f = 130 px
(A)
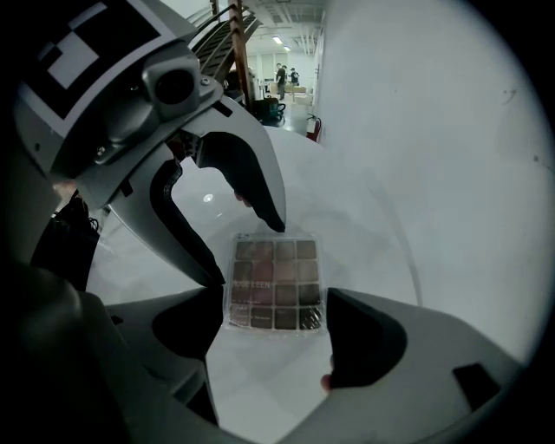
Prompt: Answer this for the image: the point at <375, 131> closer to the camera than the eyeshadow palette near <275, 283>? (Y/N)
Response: N

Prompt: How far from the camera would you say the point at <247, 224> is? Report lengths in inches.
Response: 6.1 inches

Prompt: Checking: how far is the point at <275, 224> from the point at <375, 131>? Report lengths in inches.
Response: 13.7 inches

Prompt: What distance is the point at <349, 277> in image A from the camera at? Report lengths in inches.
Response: 4.6 inches

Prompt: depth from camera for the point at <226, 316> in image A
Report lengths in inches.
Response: 3.6 inches

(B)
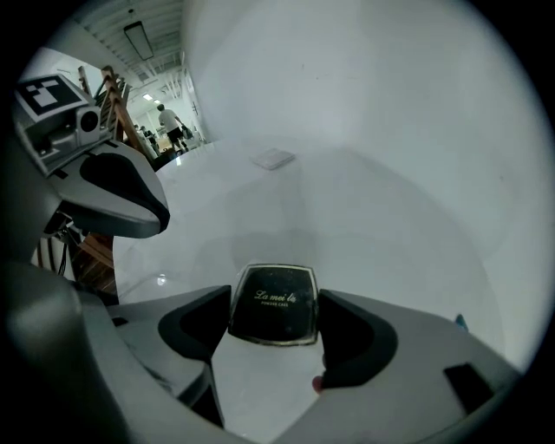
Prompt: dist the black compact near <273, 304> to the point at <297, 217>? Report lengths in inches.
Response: 4.4 inches

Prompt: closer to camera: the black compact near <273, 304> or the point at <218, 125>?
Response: The black compact near <273, 304>

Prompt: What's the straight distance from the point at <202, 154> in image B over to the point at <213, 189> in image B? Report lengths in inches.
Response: 9.4 inches

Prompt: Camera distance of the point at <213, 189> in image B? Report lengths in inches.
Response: 9.3 inches

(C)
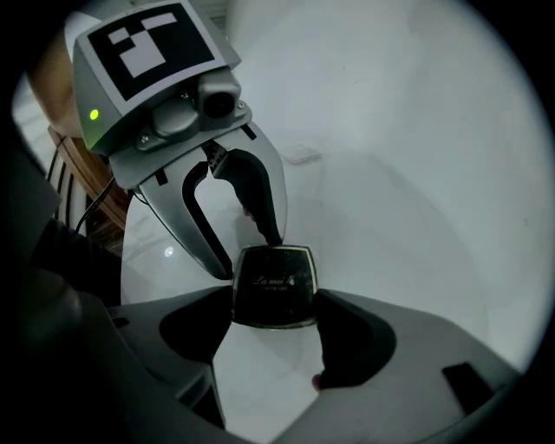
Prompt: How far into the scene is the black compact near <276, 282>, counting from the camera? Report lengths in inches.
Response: 3.6 inches

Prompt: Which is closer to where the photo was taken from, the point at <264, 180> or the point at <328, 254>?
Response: The point at <264, 180>

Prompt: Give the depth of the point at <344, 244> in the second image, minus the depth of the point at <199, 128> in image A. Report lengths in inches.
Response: 2.5 inches

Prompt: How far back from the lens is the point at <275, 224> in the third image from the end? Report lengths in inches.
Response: 5.0 inches

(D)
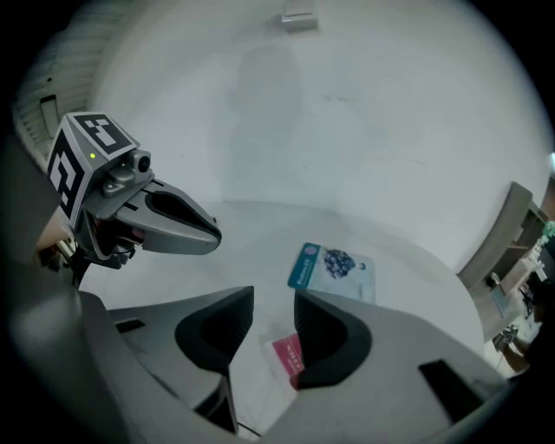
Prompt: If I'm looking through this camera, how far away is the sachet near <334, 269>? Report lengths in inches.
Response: 8.6 inches

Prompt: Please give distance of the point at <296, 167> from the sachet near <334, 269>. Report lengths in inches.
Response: 11.5 inches

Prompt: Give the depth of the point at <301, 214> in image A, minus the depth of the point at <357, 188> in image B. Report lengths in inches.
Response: -1.5 inches

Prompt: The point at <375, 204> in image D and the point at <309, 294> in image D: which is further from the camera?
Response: The point at <375, 204> in image D

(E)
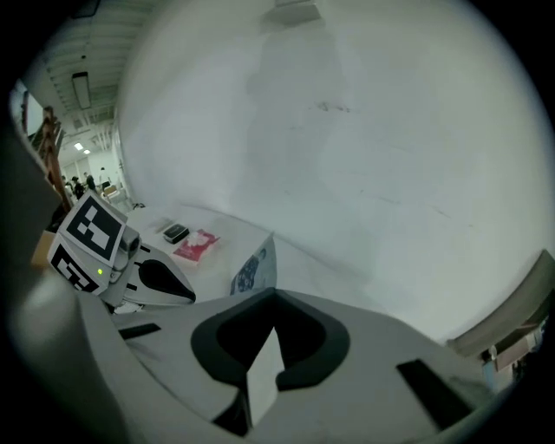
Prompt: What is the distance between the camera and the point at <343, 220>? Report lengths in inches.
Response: 10.2 inches

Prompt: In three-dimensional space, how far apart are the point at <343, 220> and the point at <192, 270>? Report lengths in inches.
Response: 13.9 inches

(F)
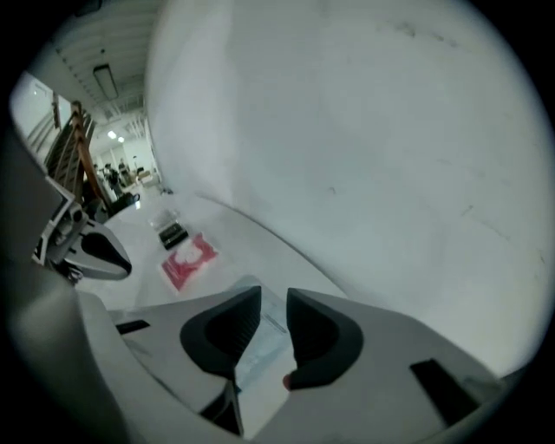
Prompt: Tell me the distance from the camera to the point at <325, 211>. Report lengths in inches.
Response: 6.7 inches

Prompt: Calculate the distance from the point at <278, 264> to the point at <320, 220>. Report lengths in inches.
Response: 4.0 inches

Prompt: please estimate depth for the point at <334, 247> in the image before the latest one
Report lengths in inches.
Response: 11.6 inches

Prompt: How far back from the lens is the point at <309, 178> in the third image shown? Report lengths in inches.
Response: 8.5 inches

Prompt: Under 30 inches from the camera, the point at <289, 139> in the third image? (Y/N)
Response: Y

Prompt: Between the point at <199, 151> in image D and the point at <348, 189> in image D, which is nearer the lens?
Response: The point at <348, 189> in image D

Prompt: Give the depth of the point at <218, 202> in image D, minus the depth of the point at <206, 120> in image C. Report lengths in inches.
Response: 17.2 inches

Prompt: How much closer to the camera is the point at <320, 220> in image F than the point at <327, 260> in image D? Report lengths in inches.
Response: 2.1 inches

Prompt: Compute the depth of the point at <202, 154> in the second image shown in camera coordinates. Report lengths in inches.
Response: 14.4 inches

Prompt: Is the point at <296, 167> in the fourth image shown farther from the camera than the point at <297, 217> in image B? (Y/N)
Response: Y

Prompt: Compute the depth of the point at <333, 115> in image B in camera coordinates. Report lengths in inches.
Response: 10.3 inches

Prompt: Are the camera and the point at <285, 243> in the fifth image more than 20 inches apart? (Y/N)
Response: N

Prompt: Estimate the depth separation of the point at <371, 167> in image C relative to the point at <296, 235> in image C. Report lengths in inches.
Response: 3.2 inches

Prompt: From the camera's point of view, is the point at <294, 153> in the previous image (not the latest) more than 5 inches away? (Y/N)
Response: Y

